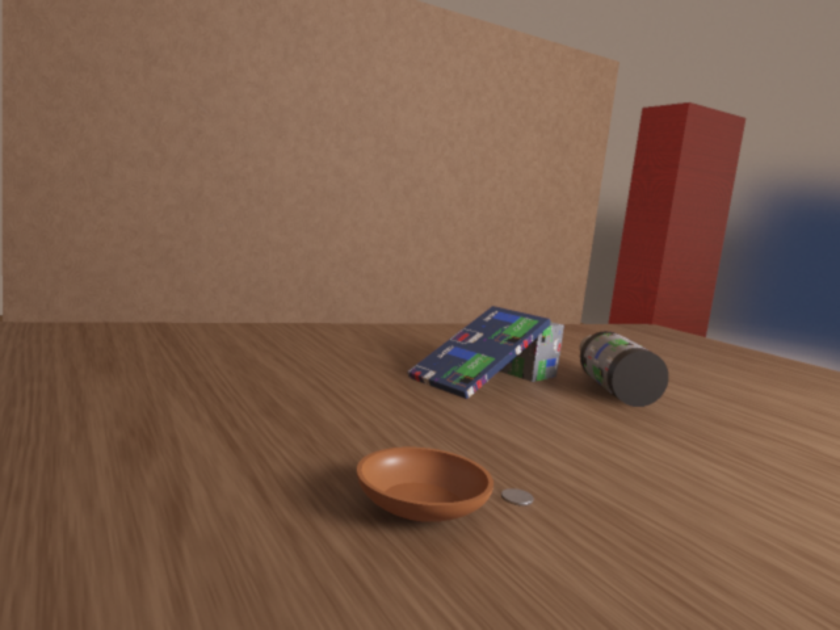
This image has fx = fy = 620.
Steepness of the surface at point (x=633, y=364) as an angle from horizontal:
90°
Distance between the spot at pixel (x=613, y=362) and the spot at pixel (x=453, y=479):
0.303 metres
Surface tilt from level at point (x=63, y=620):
0°
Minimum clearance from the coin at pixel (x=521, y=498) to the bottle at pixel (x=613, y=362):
0.261 metres
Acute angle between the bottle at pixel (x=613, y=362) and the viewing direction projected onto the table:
5°
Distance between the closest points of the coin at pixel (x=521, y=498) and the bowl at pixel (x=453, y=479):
0.020 metres
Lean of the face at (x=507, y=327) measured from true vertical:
63°
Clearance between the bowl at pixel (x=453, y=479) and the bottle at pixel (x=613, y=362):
0.282 metres
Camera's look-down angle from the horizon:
9°
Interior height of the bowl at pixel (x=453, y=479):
0.017 metres
